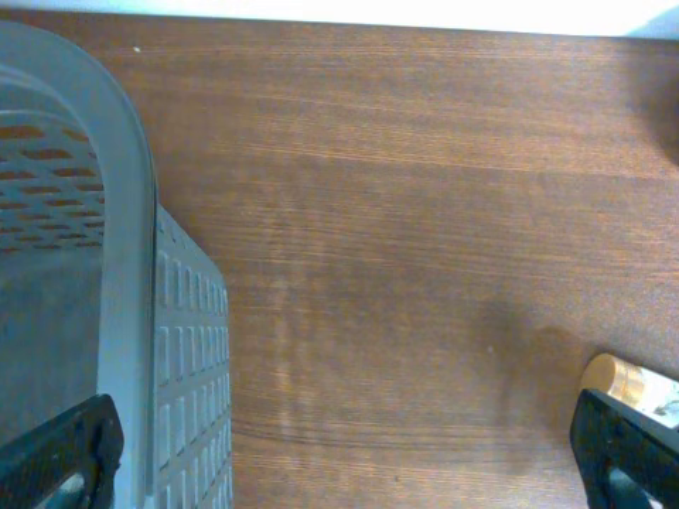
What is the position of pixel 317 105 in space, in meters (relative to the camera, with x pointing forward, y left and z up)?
(0.465, 0.022, 0.151)

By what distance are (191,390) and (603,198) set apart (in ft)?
1.326

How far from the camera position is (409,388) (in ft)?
1.365

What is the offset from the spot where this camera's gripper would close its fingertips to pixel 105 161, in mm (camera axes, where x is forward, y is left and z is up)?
(73, 86, 68)

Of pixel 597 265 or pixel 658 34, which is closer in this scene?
pixel 597 265

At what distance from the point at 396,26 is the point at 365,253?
0.243 meters

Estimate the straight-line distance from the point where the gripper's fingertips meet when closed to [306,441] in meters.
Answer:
0.346

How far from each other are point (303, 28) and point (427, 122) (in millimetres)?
165

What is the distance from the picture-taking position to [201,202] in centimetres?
45.3

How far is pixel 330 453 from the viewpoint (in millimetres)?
410

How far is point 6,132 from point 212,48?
0.968ft

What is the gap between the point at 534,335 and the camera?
1.375 feet

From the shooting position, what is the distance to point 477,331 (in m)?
0.422

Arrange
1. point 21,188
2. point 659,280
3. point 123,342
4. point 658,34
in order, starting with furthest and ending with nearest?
point 658,34
point 659,280
point 21,188
point 123,342

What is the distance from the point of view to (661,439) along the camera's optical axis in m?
0.072

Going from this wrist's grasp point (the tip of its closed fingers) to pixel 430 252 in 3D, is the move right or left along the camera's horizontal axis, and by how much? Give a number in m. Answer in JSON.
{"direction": "right", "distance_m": 0.086}

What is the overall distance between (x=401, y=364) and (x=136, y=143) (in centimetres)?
31.6

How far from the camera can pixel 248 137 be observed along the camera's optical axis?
0.462m

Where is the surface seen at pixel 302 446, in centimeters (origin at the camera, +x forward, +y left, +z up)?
(41.1, 3.4, -17.2)

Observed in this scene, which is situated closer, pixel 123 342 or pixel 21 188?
pixel 123 342

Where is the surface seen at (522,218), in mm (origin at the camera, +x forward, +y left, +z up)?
(437, -176, 35)

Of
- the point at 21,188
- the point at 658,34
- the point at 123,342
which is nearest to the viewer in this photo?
the point at 123,342

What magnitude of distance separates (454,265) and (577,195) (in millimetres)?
139

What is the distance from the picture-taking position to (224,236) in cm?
44.6

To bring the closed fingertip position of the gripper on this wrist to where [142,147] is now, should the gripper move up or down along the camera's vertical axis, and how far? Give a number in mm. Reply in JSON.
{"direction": "up", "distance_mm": 73}

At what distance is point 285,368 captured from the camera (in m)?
0.423

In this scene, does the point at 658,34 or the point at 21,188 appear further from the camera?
the point at 658,34
